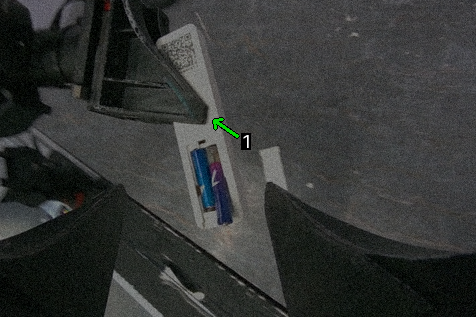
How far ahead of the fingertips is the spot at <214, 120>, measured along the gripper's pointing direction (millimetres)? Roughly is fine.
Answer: approx. 66 millimeters
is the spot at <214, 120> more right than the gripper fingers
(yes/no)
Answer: yes
